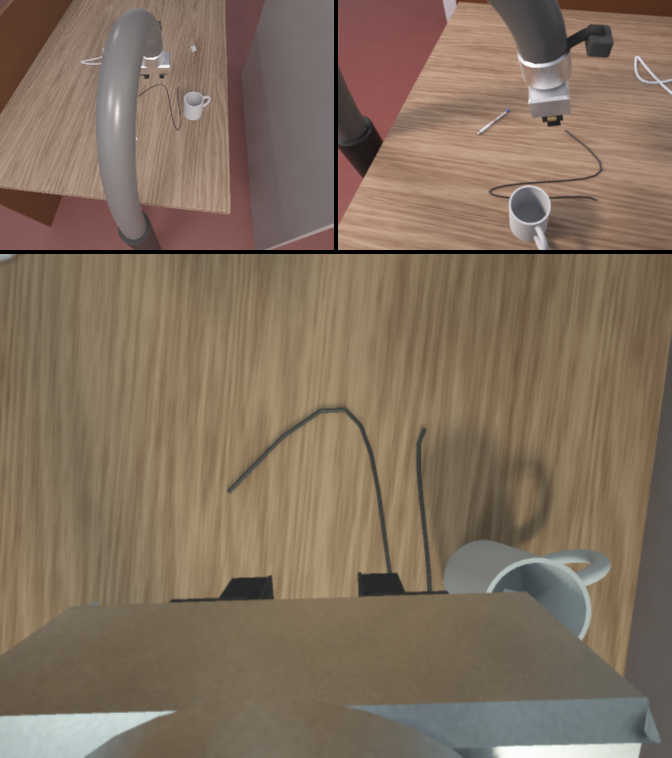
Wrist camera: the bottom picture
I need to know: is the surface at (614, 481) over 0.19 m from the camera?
yes
